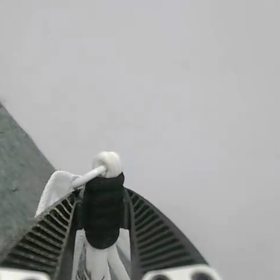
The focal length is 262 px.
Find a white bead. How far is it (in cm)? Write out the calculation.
Position in the image: (107, 163)
Edge pixels: (108, 152), (108, 177)
Apparent size = 177 - 152 = 25 px
Physical size ≈ 1.2 cm
Depth = focal length × physical size / apparent size = 262 × 1.2 / 25 = 12.6 cm
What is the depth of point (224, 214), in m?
0.405
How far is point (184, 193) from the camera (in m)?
0.419
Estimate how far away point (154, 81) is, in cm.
38.7
